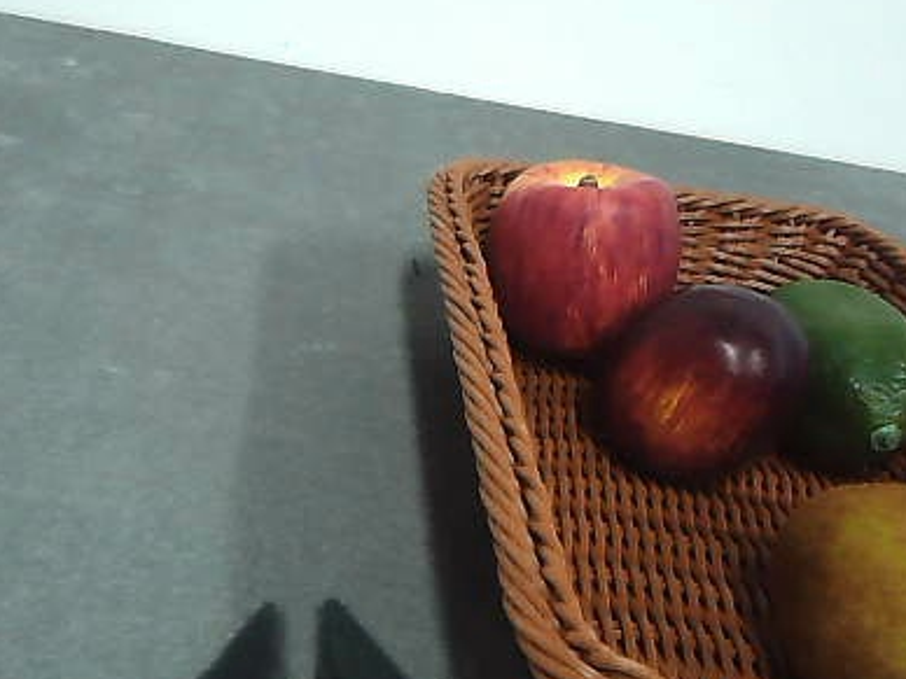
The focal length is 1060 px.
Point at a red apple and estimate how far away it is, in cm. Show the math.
Pixel: (582, 253)
Edges: (584, 162), (584, 355)
Span in pixels = 355 - 162 = 193 px
Actual span ≈ 7.1 cm
Distance from the camera = focal length × actual span / span in pixels = 1060 × 7.1 / 193 = 39.0 cm
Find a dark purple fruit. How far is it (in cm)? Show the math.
Pixel: (699, 374)
Edges: (662, 298), (739, 464)
Span in pixels = √((739 - 662)² + (464 - 298)²) = 183 px
Actual span ≈ 5.7 cm
Distance from the camera = focal length × actual span / span in pixels = 1060 × 5.7 / 183 = 33.0 cm
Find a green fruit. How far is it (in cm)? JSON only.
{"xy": [862, 365], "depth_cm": 34.3}
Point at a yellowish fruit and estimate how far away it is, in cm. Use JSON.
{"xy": [902, 605], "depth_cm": 24.9}
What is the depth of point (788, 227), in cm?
43.8
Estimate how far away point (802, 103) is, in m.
0.712
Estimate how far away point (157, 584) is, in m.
0.286
